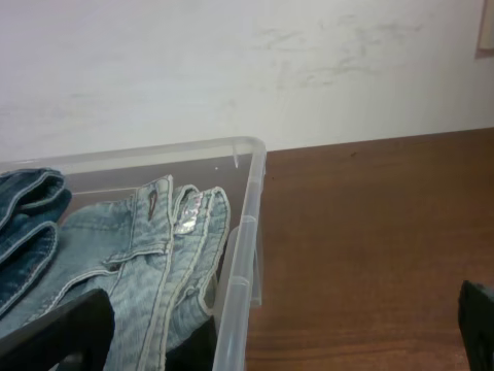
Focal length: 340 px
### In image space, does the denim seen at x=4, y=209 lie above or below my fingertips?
The denim seen at x=4, y=209 appears above the fingertips in the frame.

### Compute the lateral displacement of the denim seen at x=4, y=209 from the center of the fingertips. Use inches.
Around 7.8 in to the left.

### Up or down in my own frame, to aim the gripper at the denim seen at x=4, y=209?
Go down.

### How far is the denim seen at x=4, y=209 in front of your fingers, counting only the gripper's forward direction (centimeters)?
I'd say 14.1 cm.

